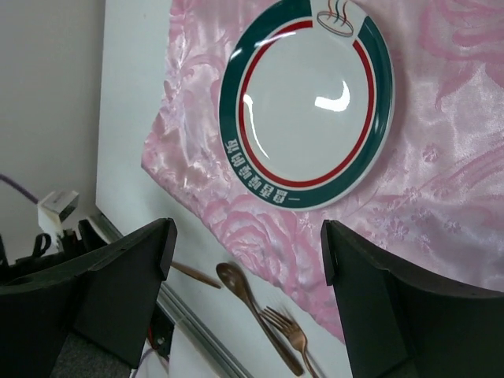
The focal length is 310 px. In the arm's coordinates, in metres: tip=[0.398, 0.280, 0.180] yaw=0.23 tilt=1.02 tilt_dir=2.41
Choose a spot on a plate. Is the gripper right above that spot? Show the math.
Plate: at (309, 90)
Going straight down, the gripper lands at: (377, 196)
Offset right in the image ~ -0.069 m
Offset up in the image ~ 0.096 m
Image right, in the arm's axes = (cos(yaw), sin(yaw)) = (cos(0.23), sin(0.23)) = (0.974, 0.228)
Image up, in the arm's axes = (-sin(yaw), cos(yaw)) = (-0.228, 0.974)
Move = offset right * image right + offset up * image up = -0.069 * (0.974, 0.228) + 0.096 * (-0.228, 0.974) = (-0.089, 0.078) m
Goal = tip + move = (0.398, 0.280) + (-0.089, 0.078) = (0.309, 0.358) m
Length of the move = sqrt((-0.089)**2 + 0.078**2) = 0.118 m
Lined up (within 0.02 m)? 0.118 >= 0.02, so no
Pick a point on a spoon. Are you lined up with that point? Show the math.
Spoon: at (231, 276)
Going straight down, the gripper lands at: (377, 196)
Offset right in the image ~ -0.181 m
Offset up in the image ~ -0.120 m
Image right, in the arm's axes = (cos(yaw), sin(yaw)) = (cos(0.23), sin(0.23)) = (0.974, 0.228)
Image up, in the arm's axes = (-sin(yaw), cos(yaw)) = (-0.228, 0.974)
Move = offset right * image right + offset up * image up = -0.181 * (0.974, 0.228) + (-0.120) * (-0.228, 0.974) = (-0.149, -0.158) m
Goal = tip + move = (0.398, 0.280) + (-0.149, -0.158) = (0.249, 0.122) m
Length of the move = sqrt((-0.149)**2 + (-0.158)**2) = 0.217 m
Lined up (within 0.02 m)? 0.217 >= 0.02, so no
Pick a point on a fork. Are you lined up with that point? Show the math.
Fork: at (289, 328)
Going straight down, the gripper lands at: (377, 196)
Offset right in the image ~ -0.096 m
Offset up in the image ~ -0.161 m
Image right, in the arm's axes = (cos(yaw), sin(yaw)) = (cos(0.23), sin(0.23)) = (0.974, 0.228)
Image up, in the arm's axes = (-sin(yaw), cos(yaw)) = (-0.228, 0.974)
Move = offset right * image right + offset up * image up = -0.096 * (0.974, 0.228) + (-0.161) * (-0.228, 0.974) = (-0.057, -0.179) m
Goal = tip + move = (0.398, 0.280) + (-0.057, -0.179) = (0.341, 0.101) m
Length of the move = sqrt((-0.057)**2 + (-0.179)**2) = 0.188 m
Lined up (within 0.02 m)? 0.188 >= 0.02, so no
